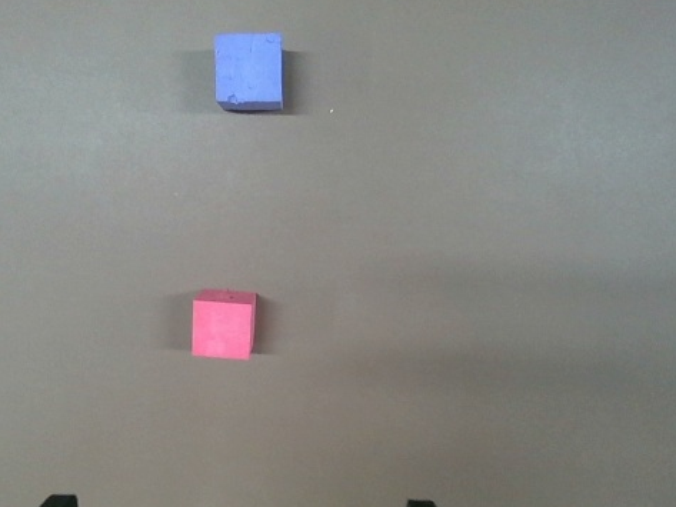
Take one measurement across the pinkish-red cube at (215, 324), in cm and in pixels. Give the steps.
Real size: about 6.4 cm
Edge pixels: (192, 324), (255, 324)
Size in pixels = 255 - 192 = 63 px
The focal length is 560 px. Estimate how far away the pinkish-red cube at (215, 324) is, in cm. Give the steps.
Distance from the camera = focal length * real size / size in pixels = 560 * 6.4 / 63 = 56.9 cm
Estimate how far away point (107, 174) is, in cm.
59.0
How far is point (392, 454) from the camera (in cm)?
65.9
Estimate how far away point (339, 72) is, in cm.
55.9
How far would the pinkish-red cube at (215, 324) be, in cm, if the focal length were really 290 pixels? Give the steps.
Distance from the camera = focal length * real size / size in pixels = 290 * 6.4 / 63 = 29.5 cm
